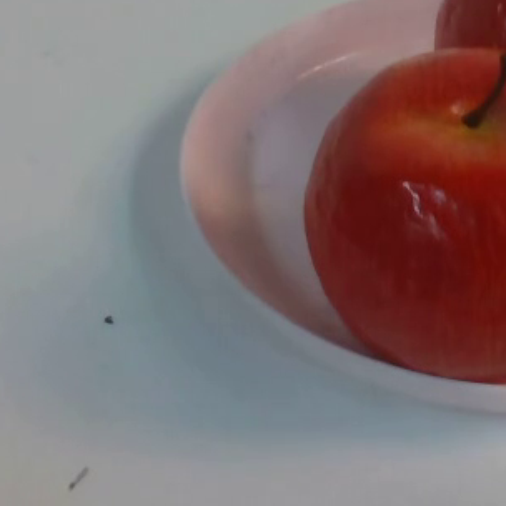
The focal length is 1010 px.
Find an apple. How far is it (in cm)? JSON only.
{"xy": [480, 190], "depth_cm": 21.3}
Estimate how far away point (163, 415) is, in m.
0.261
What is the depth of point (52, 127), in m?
0.351
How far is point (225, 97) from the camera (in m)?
0.338
